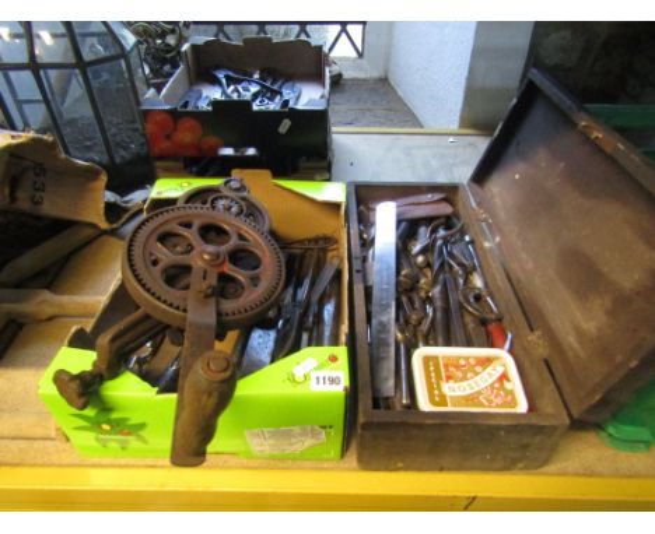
width of the cardboard box @ (258, 397) (metres): 0.308
width of the tool handle @ (202, 406) (metres): 0.036
width of the cast iron hand grinder (metres): 0.137
width of the spoked gear wheel @ (205, 250) (metres): 0.165
length (the tool handle @ (202, 406)) (metres): 0.097
